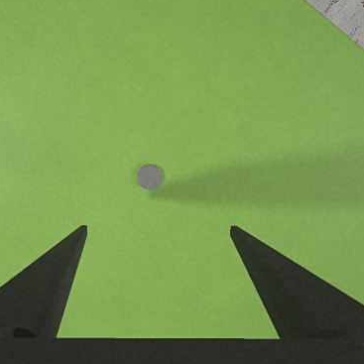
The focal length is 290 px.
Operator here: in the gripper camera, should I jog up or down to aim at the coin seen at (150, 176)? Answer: Head up to aim at the coin seen at (150, 176).
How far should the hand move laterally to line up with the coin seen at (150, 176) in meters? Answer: Maybe 0.004 m to the left.
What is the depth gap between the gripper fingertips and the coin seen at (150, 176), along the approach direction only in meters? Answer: I'd say 0.048 m.
